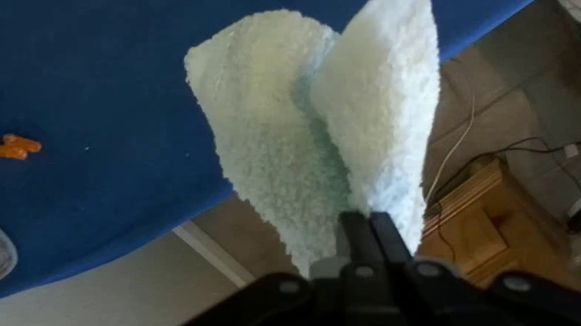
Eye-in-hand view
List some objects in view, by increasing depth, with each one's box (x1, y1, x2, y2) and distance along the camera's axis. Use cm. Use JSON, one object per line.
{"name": "small orange object", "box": [3, 133, 42, 153], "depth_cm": 46.5}
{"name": "wooden cabinet", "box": [417, 156, 578, 289], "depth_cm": 148.5}

